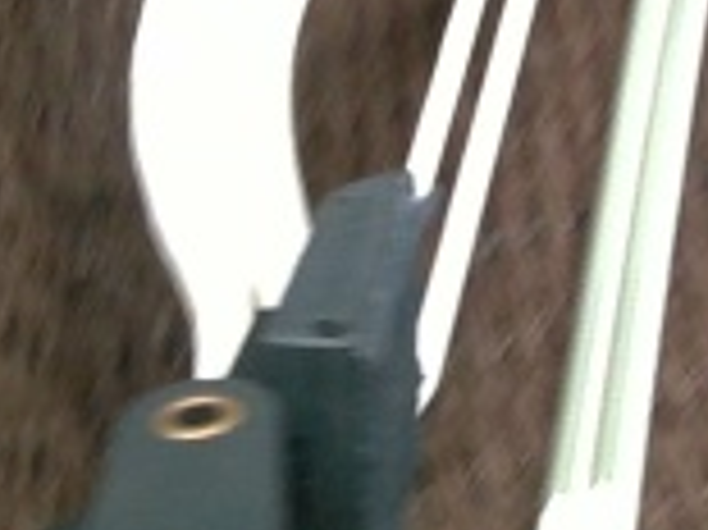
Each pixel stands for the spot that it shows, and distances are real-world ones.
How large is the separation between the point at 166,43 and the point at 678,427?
0.472 feet

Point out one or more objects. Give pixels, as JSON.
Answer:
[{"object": "hanger", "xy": [239, 38]}]

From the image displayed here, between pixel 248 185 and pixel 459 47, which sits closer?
pixel 248 185

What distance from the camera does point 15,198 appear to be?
0.767ft

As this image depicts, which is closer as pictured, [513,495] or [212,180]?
[212,180]

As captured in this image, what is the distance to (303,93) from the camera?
0.281 metres

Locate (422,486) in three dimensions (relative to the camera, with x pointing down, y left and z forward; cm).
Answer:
(5.1, -1.7, 23.4)

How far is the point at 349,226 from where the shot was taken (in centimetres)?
9.7

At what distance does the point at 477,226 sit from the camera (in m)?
0.257

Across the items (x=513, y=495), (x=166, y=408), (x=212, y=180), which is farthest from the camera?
(x=513, y=495)

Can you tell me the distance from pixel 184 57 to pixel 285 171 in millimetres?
29

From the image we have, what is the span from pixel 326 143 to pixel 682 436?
4.76 inches

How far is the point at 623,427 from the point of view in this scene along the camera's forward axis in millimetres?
230

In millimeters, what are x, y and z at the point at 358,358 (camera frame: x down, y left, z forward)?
(7, -1, 76)

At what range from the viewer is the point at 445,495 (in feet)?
0.763

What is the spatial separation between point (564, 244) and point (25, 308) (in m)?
0.128

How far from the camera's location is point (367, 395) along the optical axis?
77 millimetres

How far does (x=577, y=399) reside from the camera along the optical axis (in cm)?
23.4
